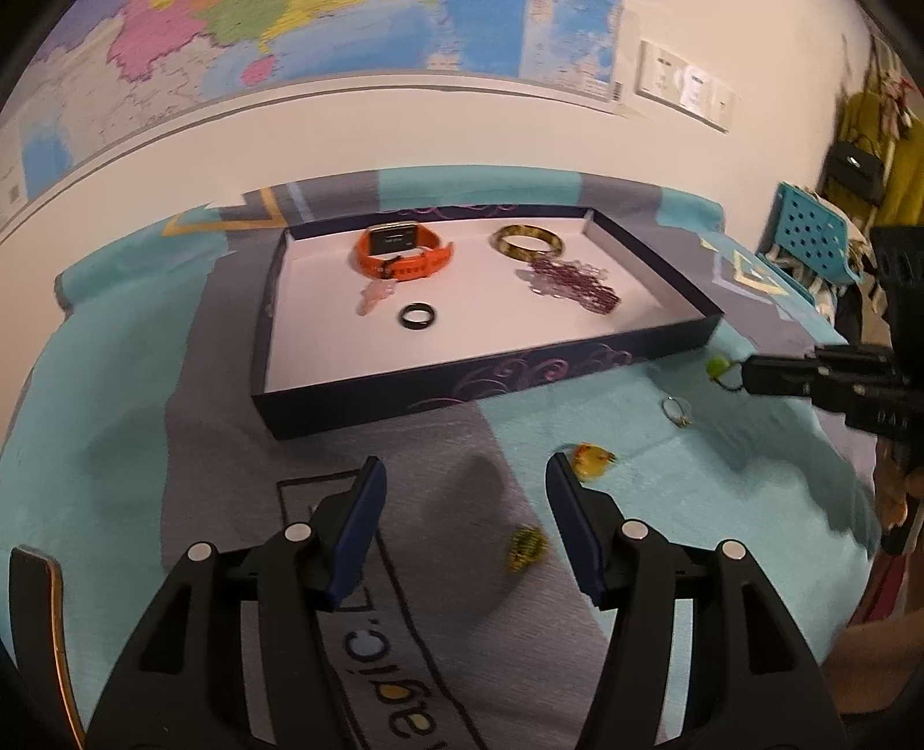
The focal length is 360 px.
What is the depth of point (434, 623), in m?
0.103
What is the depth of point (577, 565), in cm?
7.8
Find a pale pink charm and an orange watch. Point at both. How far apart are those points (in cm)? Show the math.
Pale pink charm: at (376, 290), depth ≈ 22.3 cm
Orange watch: at (402, 235), depth ≈ 26.7 cm
Difference in the image plane ≈ 5.6 cm
Depth difference = 26.7 − 22.3 = 4.4 cm
Total distance = √(difference in the image plane² + depth difference²) = √(5.6² + 4.4²) = 7.1 cm
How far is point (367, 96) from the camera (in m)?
0.265
